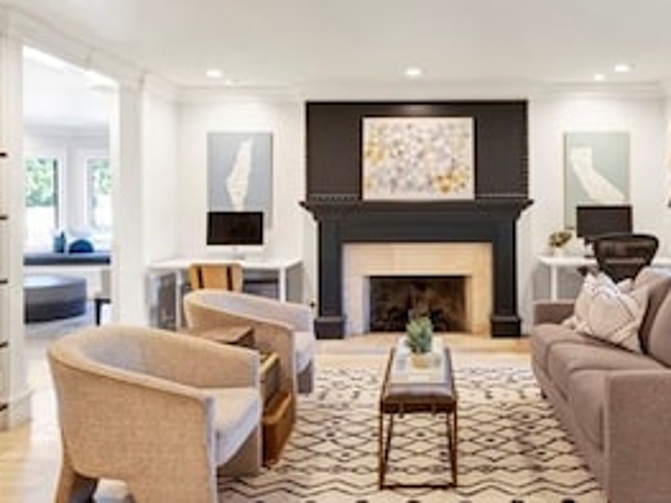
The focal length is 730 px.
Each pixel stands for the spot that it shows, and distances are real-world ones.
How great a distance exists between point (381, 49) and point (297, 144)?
2237mm

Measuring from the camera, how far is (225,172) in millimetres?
7719

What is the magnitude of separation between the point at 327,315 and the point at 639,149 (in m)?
3.61

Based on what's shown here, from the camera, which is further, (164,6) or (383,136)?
(383,136)

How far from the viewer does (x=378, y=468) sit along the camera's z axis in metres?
3.74

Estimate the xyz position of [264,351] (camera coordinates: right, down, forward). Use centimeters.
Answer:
(-40, 59, 450)

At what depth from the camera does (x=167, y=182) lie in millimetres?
7537

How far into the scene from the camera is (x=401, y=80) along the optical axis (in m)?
7.00

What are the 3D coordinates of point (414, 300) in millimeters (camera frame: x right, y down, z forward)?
(889, 507, 7796)

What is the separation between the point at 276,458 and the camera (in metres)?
3.99

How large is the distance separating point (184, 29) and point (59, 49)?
937 mm

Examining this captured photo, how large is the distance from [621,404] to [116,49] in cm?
469

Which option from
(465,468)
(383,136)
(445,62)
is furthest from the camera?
(383,136)

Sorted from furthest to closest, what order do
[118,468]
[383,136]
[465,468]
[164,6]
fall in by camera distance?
[383,136] > [164,6] > [465,468] > [118,468]

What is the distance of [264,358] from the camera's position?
4.29 meters

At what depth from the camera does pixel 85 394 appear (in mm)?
3058

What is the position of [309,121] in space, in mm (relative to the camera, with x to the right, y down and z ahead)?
(-221, -1343, 7447)

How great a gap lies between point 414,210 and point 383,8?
309 centimetres

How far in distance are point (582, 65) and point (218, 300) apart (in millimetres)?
3705

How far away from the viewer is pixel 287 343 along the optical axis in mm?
4469

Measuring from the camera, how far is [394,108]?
7295 millimetres

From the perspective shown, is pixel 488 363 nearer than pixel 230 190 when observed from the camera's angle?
Yes

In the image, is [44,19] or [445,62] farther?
[445,62]
